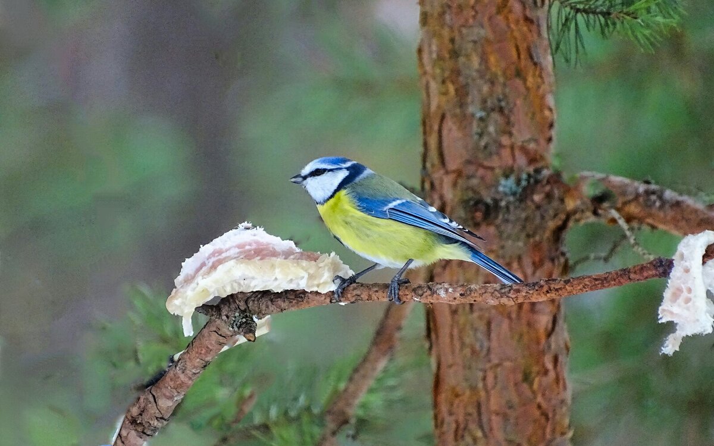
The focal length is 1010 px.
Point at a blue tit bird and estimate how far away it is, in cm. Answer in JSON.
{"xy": [386, 223], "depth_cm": 44.3}
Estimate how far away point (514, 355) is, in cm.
46.9
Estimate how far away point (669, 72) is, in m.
0.53
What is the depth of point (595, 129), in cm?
58.7
